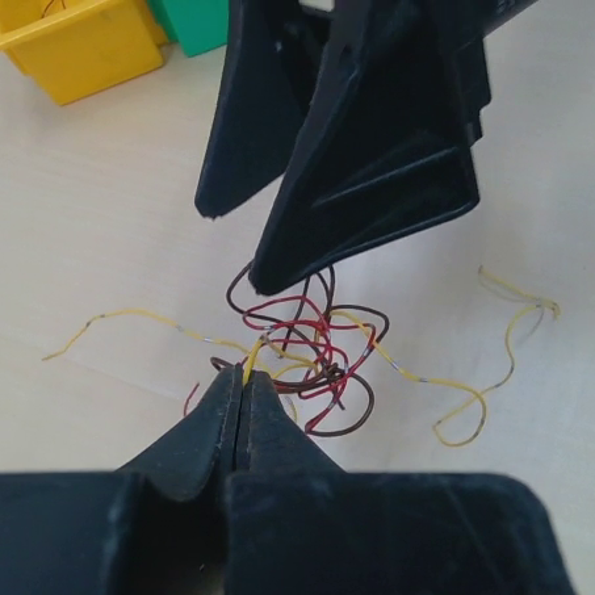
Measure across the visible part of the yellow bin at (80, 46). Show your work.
Actual span ~ 11.6 cm
Edge pixels: (7, 52), (159, 52)
Apparent span = 159 - 7 = 152 px
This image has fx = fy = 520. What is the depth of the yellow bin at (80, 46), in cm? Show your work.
Distance = focal length * actual span / apparent span = 520 * 11.6 / 152 = 39.7 cm
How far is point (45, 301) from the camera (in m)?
0.391
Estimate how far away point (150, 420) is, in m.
0.348
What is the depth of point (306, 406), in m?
0.332
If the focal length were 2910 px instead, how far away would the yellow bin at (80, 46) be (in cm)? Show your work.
Distance = focal length * actual span / apparent span = 2910 * 11.6 / 152 = 222.1 cm
